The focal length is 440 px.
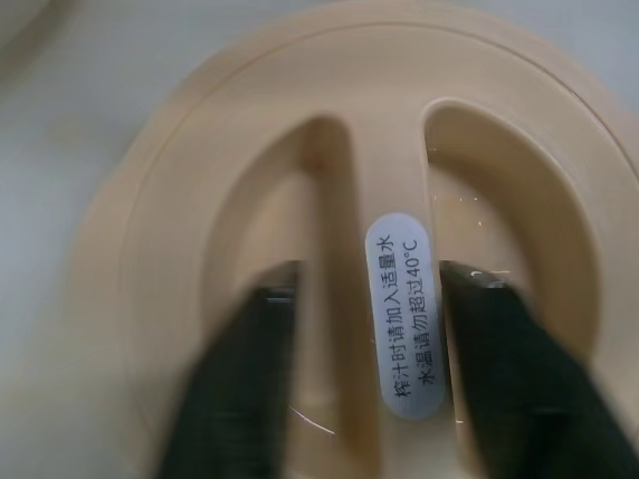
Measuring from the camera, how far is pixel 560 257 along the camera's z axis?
0.108 m

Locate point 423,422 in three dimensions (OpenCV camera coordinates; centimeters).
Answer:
(2.1, 3.7, 8.7)

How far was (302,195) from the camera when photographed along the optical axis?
0.379ft

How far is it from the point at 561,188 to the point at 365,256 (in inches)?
2.03

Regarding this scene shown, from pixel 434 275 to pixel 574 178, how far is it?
0.141 ft

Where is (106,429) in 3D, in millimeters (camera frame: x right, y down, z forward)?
(-46, 41, 95)

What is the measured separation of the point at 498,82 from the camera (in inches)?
4.19

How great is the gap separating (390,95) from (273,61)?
29 mm

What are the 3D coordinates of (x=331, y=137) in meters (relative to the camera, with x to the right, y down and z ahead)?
(0.003, -0.024, 0.106)

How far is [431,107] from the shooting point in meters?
0.102

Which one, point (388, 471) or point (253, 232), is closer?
point (388, 471)

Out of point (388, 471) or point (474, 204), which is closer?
point (388, 471)

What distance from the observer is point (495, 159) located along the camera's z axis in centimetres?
11.1

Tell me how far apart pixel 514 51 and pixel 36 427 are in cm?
14.8

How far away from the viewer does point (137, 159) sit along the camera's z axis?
0.101 meters

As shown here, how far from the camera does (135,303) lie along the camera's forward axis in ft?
0.313

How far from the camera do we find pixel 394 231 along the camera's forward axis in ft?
0.305

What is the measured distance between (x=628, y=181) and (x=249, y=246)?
89 mm

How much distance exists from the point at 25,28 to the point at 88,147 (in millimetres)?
40

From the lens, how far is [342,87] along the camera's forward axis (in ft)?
0.340
